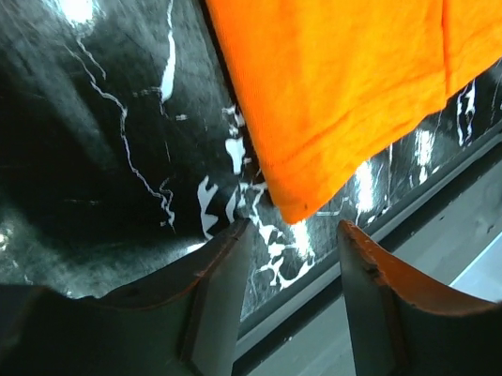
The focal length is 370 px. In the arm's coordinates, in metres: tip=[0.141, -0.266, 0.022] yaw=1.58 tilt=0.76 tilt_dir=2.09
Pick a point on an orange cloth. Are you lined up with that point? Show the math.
Orange cloth: at (345, 48)
Going straight down, the gripper lands at: (269, 214)
Gap right in the image ≈ 0.030 m
Gap up in the image ≈ 0.068 m
Image right, in the arm's axes = (cos(yaw), sin(yaw)) = (cos(1.58), sin(1.58)) = (-0.009, 1.000)
Image up, in the arm's axes = (-sin(yaw), cos(yaw)) = (-1.000, -0.009)
Move = gap right * image right + gap up * image up = 0.030 * (-0.009, 1.000) + 0.068 * (-1.000, -0.009) = (-0.068, 0.029) m
New position = tip + move = (0.141, -0.266) + (-0.068, 0.029) = (0.073, -0.237) m
Length of the move = sqrt((-0.068)^2 + 0.029^2) = 0.074 m
Lined up (within 0.02 m)? 0.074 >= 0.02, so no
